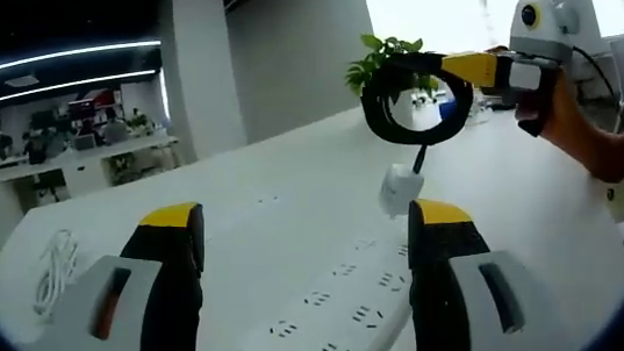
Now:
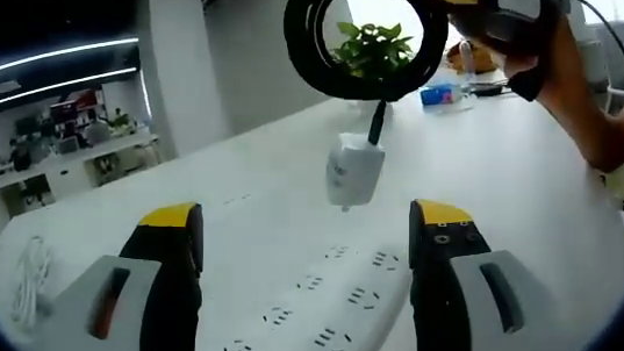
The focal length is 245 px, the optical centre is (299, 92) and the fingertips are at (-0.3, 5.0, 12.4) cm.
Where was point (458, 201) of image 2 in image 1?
[458, 201]
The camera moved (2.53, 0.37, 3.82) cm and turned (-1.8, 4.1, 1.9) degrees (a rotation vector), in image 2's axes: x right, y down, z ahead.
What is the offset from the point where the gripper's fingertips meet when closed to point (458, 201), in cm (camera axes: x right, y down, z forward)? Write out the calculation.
In image 1: (458, 201)
Lens distortion: too large to triangulate
Estimated depth ≈ 24.6 cm
Right of the camera ≈ 20.7 cm
Down from the camera ≈ 14.2 cm
Offset = (right, down, depth) − fingertips = (20.7, 14.2, 24.6) − (-0.3, 5.0, 12.4) = (21.0, 9.2, 12.2) cm
Between the fingers? no
